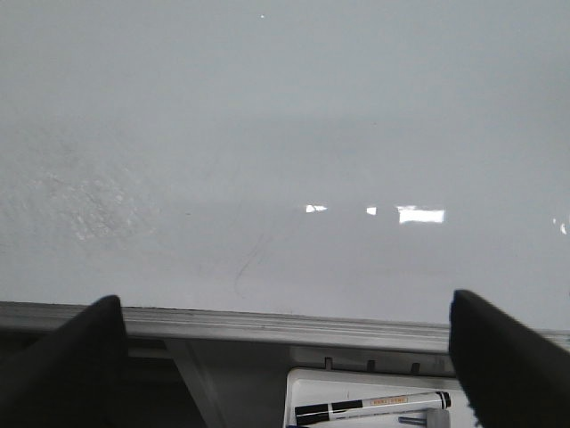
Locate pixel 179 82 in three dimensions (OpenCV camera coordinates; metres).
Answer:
(-0.075, -0.084, 0.302)

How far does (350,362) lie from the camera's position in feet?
1.344

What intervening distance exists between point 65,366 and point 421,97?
0.254 m

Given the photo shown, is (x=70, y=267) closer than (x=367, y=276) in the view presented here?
No

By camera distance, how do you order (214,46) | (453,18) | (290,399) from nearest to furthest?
1. (453,18)
2. (214,46)
3. (290,399)

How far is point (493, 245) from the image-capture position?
0.280 m

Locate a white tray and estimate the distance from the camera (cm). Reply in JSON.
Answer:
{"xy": [308, 385], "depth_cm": 41.6}

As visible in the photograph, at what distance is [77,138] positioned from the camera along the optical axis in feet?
1.034

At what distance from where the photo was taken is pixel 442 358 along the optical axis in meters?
0.294

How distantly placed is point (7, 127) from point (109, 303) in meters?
0.282

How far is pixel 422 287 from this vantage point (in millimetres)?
288

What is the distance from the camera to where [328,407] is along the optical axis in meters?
0.405

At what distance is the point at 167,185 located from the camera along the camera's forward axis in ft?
1.012

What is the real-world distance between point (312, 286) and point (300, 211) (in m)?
0.052

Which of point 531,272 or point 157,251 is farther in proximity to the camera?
point 157,251

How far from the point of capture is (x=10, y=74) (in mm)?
318

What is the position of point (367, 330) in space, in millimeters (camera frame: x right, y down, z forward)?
(53, 84, 293)

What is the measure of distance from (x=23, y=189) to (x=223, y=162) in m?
0.152
